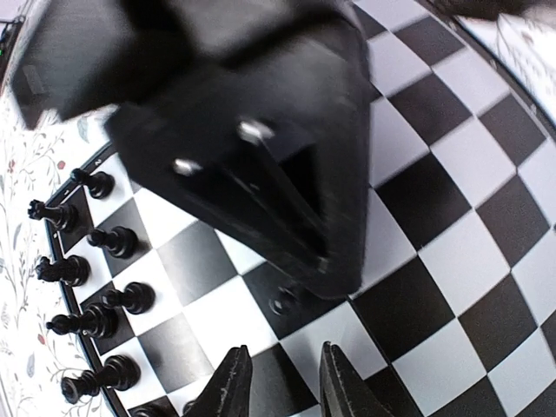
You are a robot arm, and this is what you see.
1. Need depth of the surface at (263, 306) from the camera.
11.4 cm
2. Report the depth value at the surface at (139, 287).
12.3 cm
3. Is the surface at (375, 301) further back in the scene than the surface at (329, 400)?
yes
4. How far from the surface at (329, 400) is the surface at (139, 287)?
9.5 cm
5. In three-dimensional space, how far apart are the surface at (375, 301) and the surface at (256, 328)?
4.8 cm
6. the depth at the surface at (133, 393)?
11.6 cm
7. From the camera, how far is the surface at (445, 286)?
10.1 cm
